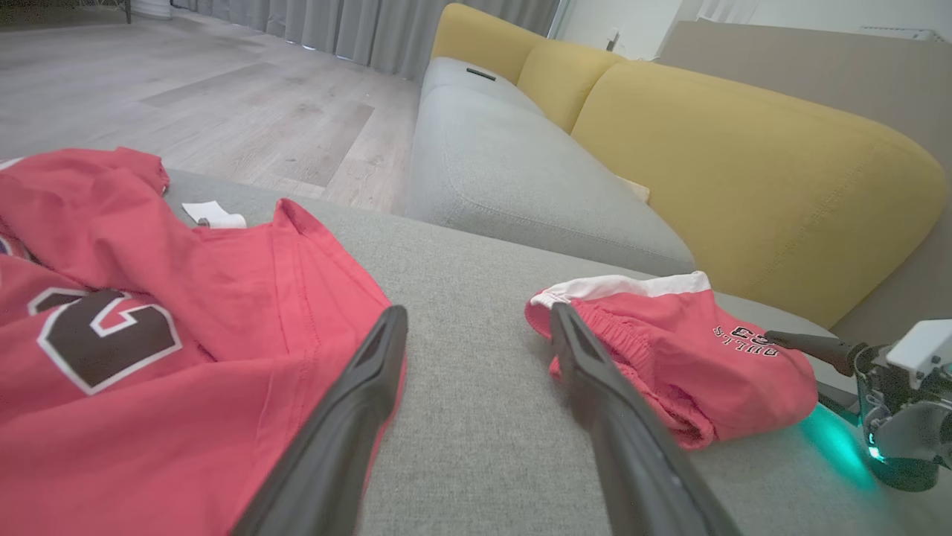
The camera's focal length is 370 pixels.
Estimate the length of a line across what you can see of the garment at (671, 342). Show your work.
Physical size ≈ 15.7 cm
Endpoints: (589, 277), (778, 427)
Apparent size = √((778 - 589)² + (427 - 277)²) = 241 px
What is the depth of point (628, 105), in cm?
120.4
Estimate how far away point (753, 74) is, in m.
1.12
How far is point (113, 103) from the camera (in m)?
1.14
